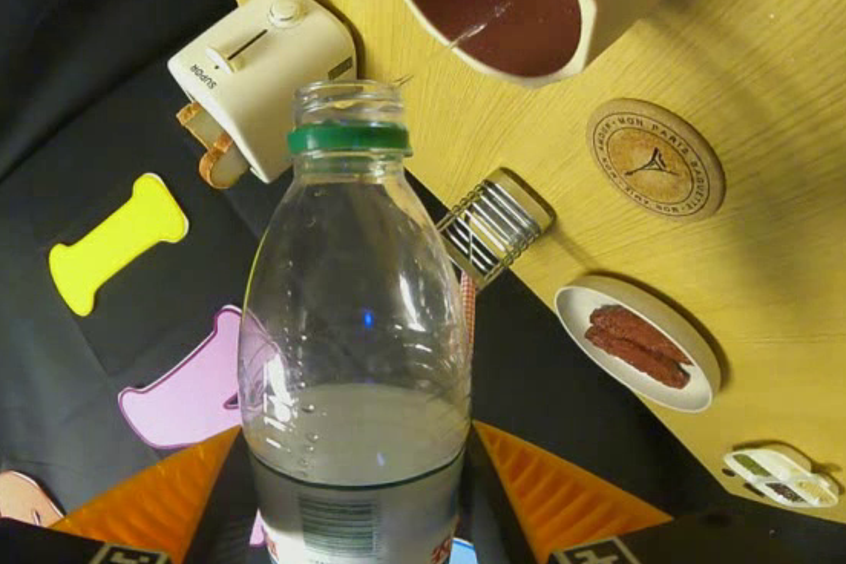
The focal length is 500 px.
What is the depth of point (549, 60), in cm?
13.9
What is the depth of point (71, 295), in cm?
75.0
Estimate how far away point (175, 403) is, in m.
0.663
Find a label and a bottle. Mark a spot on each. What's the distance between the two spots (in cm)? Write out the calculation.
Label: pixel (356, 535), depth: about 10.1 cm
Bottle: pixel (348, 341), depth: about 10.5 cm
Difference across the image: about 5.8 cm
Depth difference = 10.5 - 10.1 = 0.4 cm
Straight-line distance = sqrt(difference across the image^2 + depth difference^2) = sqrt(5.8^2 + 0.4^2) = 5.8 cm
